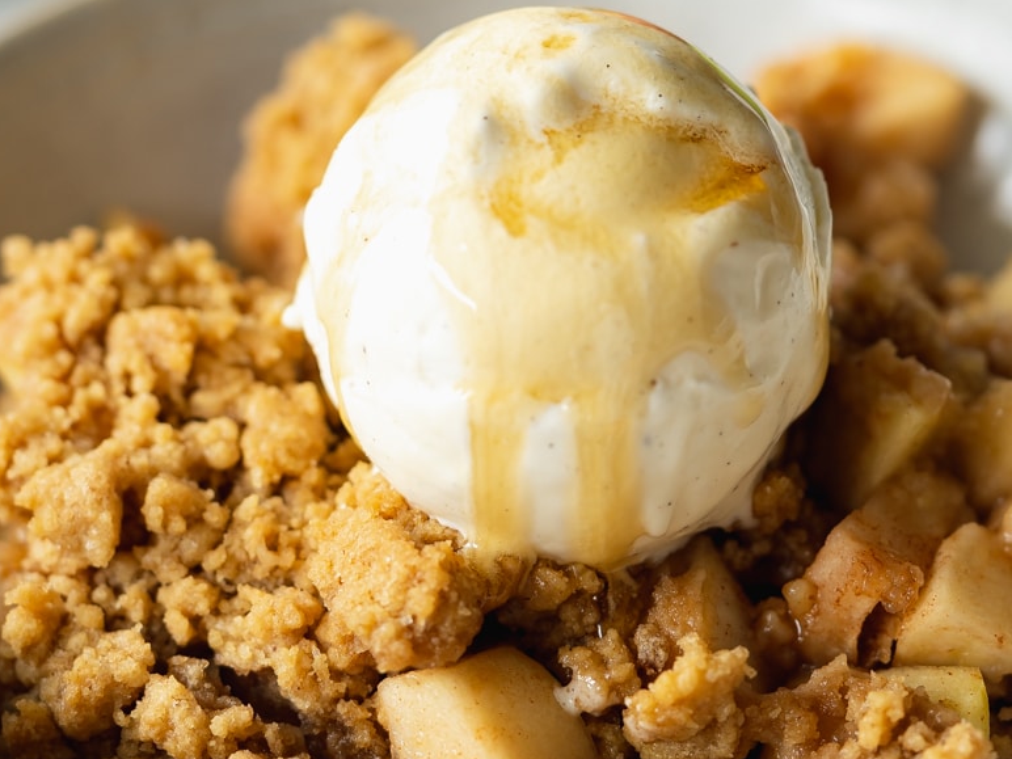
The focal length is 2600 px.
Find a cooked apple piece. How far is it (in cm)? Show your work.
Pixel: (480, 732)
Edges: (383, 726), (590, 739)
Size in the image = √((590 − 383)² + (739 − 726)²) = 207 px
True size ≈ 2.0 cm
Depth = focal length × true size ÷ size in the image = 2600 × 2.0 ÷ 207 = 25.1 cm
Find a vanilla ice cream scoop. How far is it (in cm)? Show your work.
Pixel: (566, 283)
Edges: (492, 19), (648, 556)
Size in the image = √((648 − 492)² + (556 − 19)²) = 559 px
True size ≈ 5.4 cm
Depth = focal length × true size ÷ size in the image = 2600 × 5.4 ÷ 559 = 25.1 cm
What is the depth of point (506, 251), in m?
0.244
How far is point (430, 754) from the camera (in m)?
0.253
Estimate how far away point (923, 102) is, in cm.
31.7
